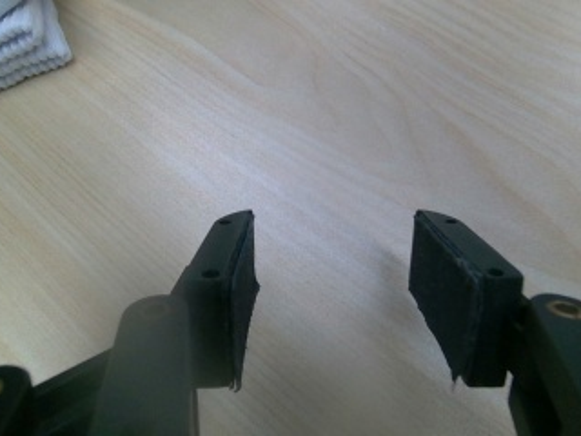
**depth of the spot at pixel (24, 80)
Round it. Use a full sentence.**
The image puts the spot at pixel (24, 80) at a depth of 16 centimeters.

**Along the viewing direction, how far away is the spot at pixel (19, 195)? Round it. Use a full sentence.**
From the look of it, the spot at pixel (19, 195) is 14 centimeters from the camera.

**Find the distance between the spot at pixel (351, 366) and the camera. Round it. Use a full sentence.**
The spot at pixel (351, 366) is at a depth of 12 centimeters.

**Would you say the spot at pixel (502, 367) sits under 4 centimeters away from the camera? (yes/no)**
No

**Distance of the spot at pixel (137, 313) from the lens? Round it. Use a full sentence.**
In this image, the depth of the spot at pixel (137, 313) is roughly 6 centimeters.

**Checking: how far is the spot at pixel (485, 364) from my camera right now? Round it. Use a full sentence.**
Relative to the camera, the spot at pixel (485, 364) sits at a depth of 7 centimeters.

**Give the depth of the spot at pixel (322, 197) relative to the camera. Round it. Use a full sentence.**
The range from the camera to the spot at pixel (322, 197) is 13 centimeters.

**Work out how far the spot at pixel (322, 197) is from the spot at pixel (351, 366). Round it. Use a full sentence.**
Taking depth into account, the spot at pixel (322, 197) and the spot at pixel (351, 366) are 5 centimeters apart.

